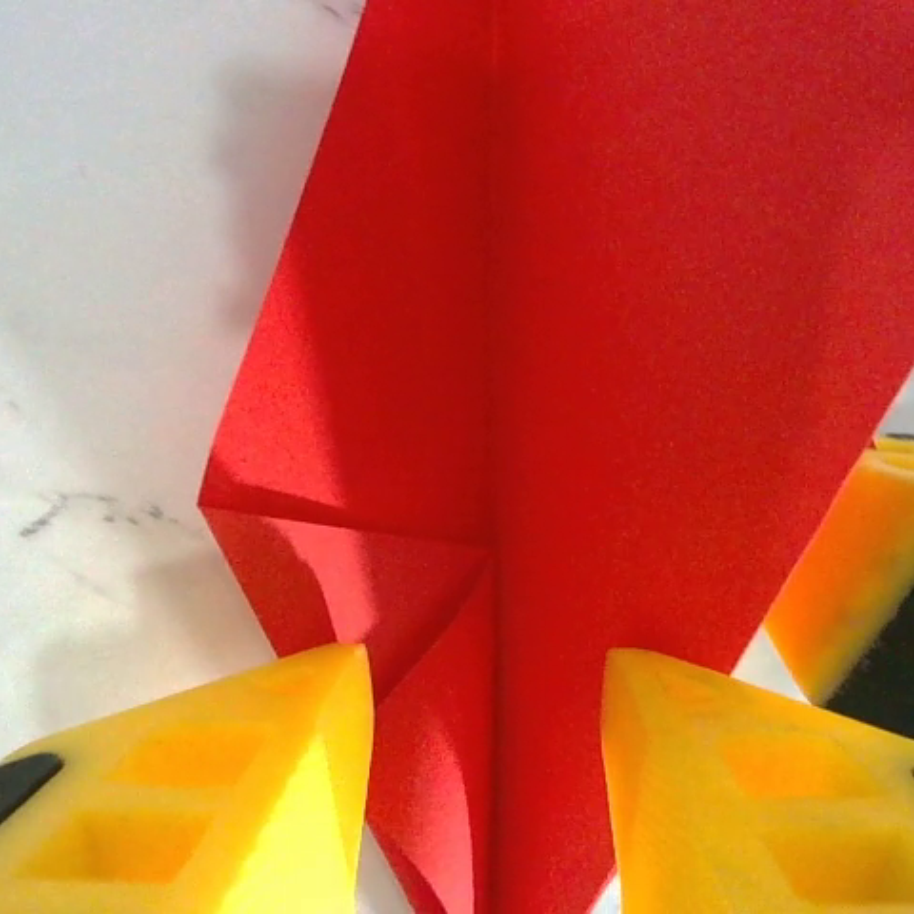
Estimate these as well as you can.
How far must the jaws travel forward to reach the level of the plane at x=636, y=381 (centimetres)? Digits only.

1.4

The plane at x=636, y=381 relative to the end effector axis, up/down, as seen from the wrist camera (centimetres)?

up 3.6

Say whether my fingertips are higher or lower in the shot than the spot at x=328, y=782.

higher

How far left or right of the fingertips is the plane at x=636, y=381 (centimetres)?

right 1.8

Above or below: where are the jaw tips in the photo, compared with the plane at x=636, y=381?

below

